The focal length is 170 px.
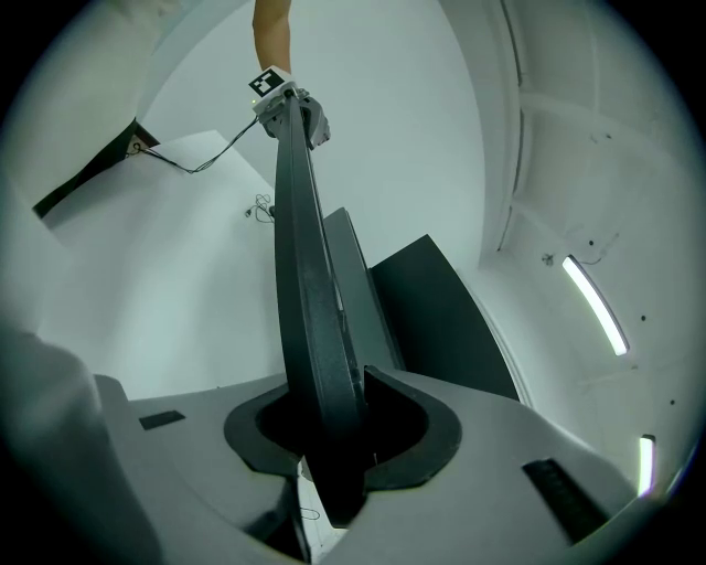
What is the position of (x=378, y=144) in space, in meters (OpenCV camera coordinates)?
(0.234, -1.138, 1.137)

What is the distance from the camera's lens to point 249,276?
398 millimetres

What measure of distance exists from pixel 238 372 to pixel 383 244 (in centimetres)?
193.2

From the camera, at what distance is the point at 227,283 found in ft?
1.09

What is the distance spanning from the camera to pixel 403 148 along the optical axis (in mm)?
1187

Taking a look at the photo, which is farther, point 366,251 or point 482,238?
point 482,238

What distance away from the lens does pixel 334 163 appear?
1.21 m

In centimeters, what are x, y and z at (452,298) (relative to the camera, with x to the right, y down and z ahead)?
(26.4, 4.2, 39.1)

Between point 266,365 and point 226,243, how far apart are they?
31.5 centimetres

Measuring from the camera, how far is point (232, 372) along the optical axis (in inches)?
9.99

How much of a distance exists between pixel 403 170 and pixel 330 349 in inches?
68.26

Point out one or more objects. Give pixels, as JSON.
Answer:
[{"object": "keyboard", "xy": [305, 276]}]

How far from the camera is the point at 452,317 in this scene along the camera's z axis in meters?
0.37

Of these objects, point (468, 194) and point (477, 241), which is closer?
point (468, 194)

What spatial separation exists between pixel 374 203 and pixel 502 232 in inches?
101.66

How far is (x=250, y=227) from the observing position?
1.535 ft

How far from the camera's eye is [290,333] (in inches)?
3.10
